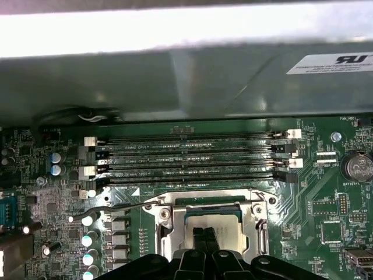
distance from the thin metal locking lever at <111, 206> to the coin battery at <356, 166> is roughly 0.187 m
The actual distance between the cpu cover at <166, 224> and the surface at <285, 157> is close to 0.100 m.
The surface at <154, 97> is at a depth of 0.113 m.
The distance from the camera to the coin battery at <356, 166> is 0.171 m.
Of the pair the surface at <207, 16> and the cpu cover at <166, 224>, the one farther out is the cpu cover at <166, 224>.
The thin metal locking lever at <111, 206> is at a depth of 0.176 m.
Seen from the camera, the surface at <43, 116> lies at a depth of 0.136 m.
The distance of the surface at <34, 149> from the surface at <65, 193> is about 0.042 m.
